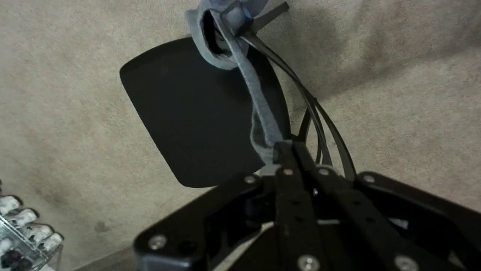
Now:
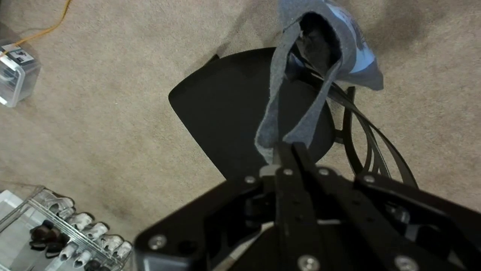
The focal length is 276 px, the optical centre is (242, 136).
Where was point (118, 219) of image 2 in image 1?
[50, 207]
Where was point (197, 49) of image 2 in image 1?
[164, 32]
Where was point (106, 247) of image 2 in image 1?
[32, 237]
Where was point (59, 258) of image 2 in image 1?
out of view
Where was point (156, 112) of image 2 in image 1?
[111, 93]
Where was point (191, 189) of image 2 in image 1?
[138, 182]
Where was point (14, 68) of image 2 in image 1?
out of view
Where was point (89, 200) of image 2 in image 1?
[19, 182]
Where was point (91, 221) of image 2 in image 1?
[17, 206]
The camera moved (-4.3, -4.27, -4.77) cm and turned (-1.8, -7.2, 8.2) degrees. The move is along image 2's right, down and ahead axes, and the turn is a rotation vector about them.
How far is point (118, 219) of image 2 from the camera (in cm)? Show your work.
Same point in image 1: (50, 207)
Lens distortion: small
Without the rotation = (50, 207) rotated by (1.8, 7.2, -8.2) degrees = (109, 215)
Parallax in x = 109 − 118 = -9 px, too small to triangulate
Depth ≈ 212.0 cm
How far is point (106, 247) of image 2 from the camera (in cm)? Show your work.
Same point in image 1: (32, 237)
Lens distortion: small
Without the rotation = (32, 237) rotated by (1.8, 7.2, -8.2) degrees = (98, 244)
Parallax in x = 98 − 106 = -8 px, too small to triangulate
Depth ≈ 220.0 cm
